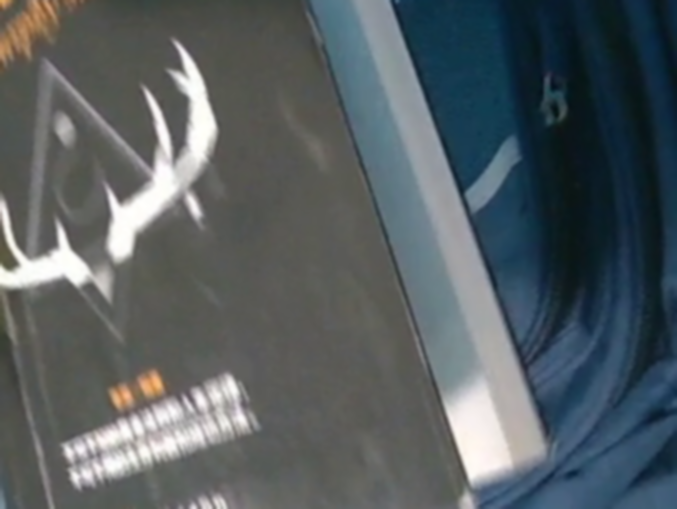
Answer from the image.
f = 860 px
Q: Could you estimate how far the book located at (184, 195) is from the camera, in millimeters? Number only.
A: 181
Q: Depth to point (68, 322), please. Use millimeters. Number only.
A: 205
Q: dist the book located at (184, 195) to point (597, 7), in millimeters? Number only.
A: 152
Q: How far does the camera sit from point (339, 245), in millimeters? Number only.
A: 159
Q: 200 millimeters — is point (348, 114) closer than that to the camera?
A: yes
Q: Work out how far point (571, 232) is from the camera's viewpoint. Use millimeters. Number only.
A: 253
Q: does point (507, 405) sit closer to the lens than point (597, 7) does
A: yes
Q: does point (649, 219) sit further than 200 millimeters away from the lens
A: yes
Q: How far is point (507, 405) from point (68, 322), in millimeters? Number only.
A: 110
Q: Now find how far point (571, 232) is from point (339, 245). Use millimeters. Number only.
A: 117
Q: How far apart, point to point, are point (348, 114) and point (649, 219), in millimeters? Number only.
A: 122
